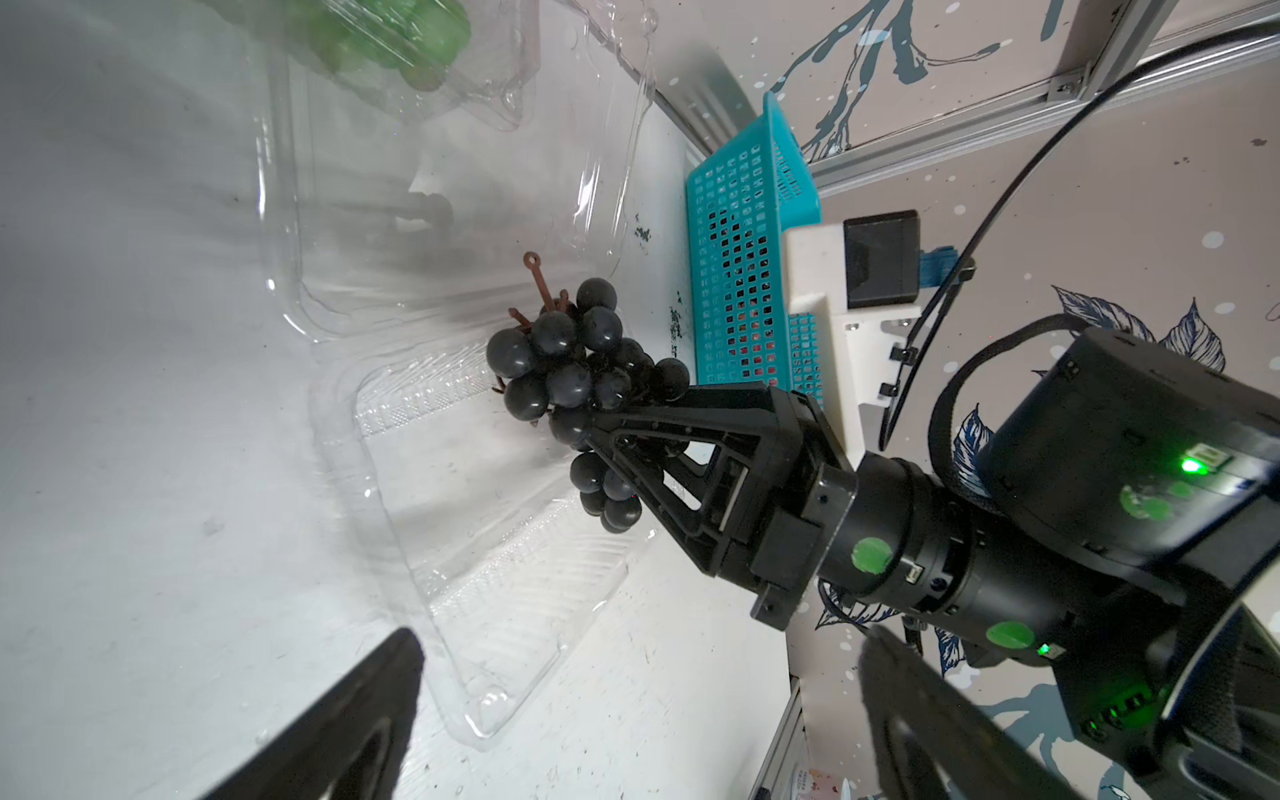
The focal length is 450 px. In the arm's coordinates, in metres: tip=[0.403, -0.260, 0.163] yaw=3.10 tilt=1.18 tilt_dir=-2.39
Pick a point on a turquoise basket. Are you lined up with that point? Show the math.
Turquoise basket: at (749, 193)
Spot straight below the gripper: (304, 589)
Gap right in the picture ≈ 0.287 m
Gap up in the picture ≈ 0.305 m
Picture right, in the arm's axes = (cos(yaw), sin(yaw)) = (cos(3.10), sin(3.10)) = (-0.999, 0.042)
Picture up, in the arm's axes = (-sin(yaw), cos(yaw)) = (-0.042, -0.999)
Move = gap right × picture right + gap up × picture up = 0.287 × (-0.999, 0.042) + 0.305 × (-0.042, -0.999) = (-0.300, -0.293) m
Goal = tip + move = (0.403, -0.260) + (-0.300, -0.293) = (0.103, -0.553) m
Length of the move = √((-0.300)² + (-0.293)²) = 0.419 m
Lined up (within 0.02 m)? 0.419 ≥ 0.02, so no
